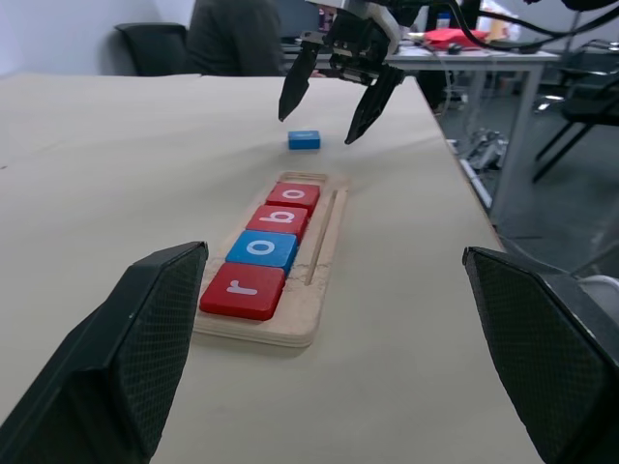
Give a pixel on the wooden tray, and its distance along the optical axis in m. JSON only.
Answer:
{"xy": [319, 251], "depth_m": 0.197}

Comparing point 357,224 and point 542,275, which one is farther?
point 357,224

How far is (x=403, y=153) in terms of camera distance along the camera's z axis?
34.4 cm

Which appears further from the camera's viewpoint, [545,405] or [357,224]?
[357,224]

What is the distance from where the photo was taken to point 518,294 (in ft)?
0.251

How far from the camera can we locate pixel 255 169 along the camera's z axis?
0.313 meters

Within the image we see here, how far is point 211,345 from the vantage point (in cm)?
15.0

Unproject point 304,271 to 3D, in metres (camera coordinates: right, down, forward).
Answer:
(-0.002, 0.017, 0.181)

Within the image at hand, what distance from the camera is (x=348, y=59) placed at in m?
0.314

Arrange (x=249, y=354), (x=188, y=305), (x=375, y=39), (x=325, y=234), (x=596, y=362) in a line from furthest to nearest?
1. (x=375, y=39)
2. (x=325, y=234)
3. (x=249, y=354)
4. (x=188, y=305)
5. (x=596, y=362)

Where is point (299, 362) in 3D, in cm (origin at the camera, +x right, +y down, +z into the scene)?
(-0.4, 4.8, 14.5)

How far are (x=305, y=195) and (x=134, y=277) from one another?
0.181 metres

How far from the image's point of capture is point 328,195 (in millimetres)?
257

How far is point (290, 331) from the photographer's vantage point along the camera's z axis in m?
0.149

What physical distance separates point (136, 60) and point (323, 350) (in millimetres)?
1087

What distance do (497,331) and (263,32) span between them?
3.328 ft

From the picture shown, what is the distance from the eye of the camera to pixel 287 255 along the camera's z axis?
7.25 inches

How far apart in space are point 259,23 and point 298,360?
0.980 meters
